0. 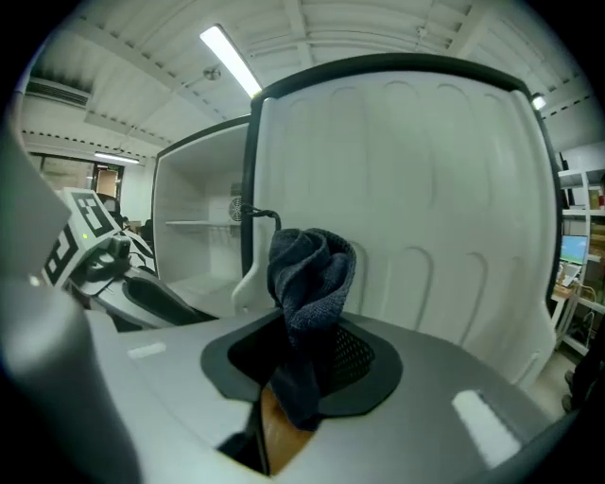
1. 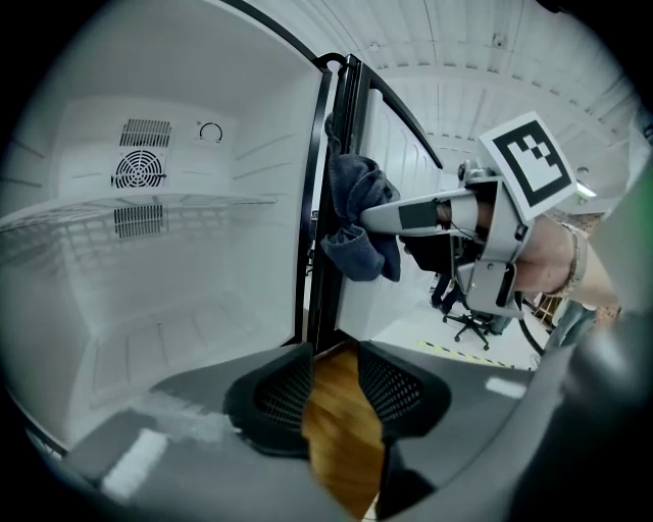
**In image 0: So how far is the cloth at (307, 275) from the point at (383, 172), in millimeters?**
113 millimeters

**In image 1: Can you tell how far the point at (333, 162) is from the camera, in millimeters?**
139 millimeters

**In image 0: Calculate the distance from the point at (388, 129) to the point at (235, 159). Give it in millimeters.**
405 millimeters

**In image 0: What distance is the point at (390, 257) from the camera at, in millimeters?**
119 millimeters

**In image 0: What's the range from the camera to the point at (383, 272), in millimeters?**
123 millimeters

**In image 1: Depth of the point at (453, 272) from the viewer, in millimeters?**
145 millimeters

